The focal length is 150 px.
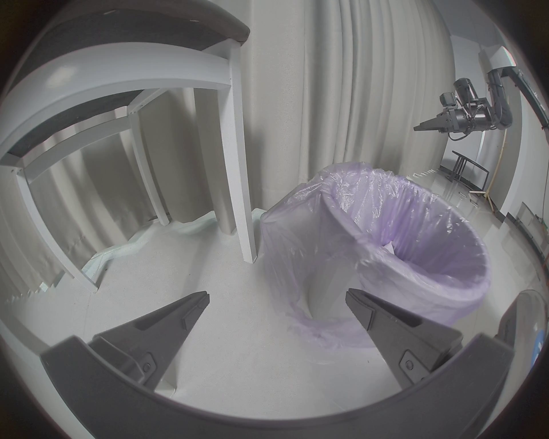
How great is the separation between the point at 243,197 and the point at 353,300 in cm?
21.7

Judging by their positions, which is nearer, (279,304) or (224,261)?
(279,304)

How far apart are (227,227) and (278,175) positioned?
8.21 inches

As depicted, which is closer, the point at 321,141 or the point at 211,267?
the point at 211,267

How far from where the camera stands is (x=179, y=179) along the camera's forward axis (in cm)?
37.4

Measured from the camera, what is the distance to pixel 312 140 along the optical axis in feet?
1.43

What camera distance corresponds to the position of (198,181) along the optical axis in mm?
412

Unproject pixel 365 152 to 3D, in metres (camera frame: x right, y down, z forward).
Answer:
(0.398, -0.294, 0.545)

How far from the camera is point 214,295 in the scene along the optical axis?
0.29 metres

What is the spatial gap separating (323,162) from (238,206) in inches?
13.10

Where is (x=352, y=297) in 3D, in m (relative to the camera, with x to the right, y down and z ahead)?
(0.049, 0.049, 0.080)

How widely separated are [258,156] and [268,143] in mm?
47

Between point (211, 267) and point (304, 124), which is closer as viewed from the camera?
point (211, 267)

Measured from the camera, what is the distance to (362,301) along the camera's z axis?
0.226 feet

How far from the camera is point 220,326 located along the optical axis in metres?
0.24

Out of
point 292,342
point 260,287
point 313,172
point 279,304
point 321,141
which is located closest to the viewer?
point 292,342

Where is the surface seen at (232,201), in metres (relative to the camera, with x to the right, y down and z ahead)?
(-0.073, -0.033, 0.259)

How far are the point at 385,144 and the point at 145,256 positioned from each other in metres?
1.13

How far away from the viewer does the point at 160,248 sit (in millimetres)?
391

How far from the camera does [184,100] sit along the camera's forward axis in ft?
0.88

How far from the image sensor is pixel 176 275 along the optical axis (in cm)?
32.1

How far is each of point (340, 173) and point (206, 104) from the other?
27.7cm

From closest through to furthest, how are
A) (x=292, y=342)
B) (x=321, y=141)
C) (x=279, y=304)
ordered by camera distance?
(x=292, y=342) → (x=279, y=304) → (x=321, y=141)
